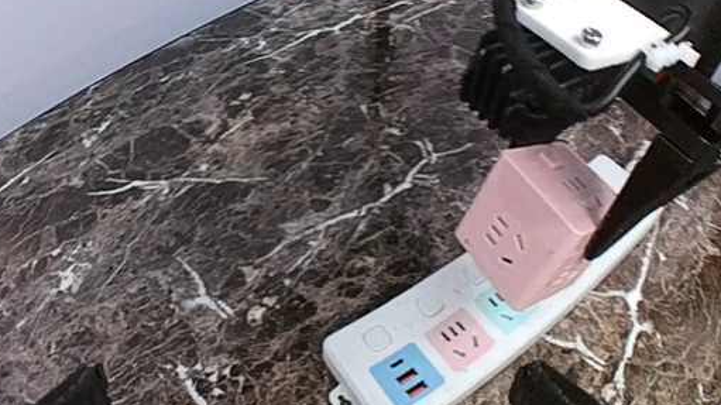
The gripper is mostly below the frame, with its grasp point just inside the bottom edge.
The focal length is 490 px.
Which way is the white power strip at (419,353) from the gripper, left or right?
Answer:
Right
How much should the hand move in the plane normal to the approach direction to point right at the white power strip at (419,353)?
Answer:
2.6 inches to the right; 5.5 inches down
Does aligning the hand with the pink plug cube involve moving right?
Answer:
Yep
